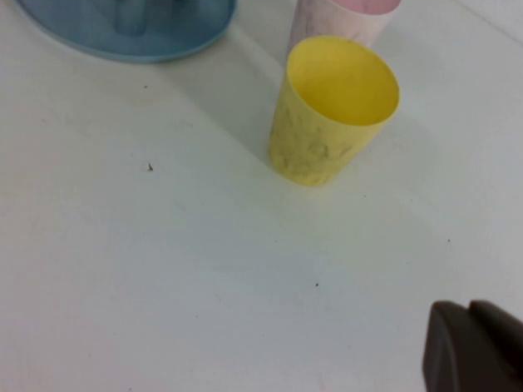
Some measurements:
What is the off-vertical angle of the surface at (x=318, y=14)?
8 deg
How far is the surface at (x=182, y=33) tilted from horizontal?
1 deg
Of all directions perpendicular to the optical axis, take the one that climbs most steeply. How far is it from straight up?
55 deg
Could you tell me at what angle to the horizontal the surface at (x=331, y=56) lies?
77 deg
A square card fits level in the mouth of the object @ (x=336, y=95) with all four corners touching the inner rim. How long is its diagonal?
7 centimeters
